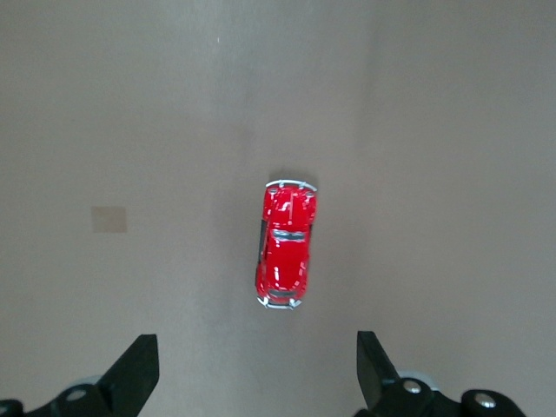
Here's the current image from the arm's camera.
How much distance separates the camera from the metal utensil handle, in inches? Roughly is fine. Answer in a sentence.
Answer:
I can't answer that: there isn't a metal utensil handle in the photo.
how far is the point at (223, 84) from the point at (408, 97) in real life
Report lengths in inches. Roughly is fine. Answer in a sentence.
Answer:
I get 6 inches.
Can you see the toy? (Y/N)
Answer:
Y.
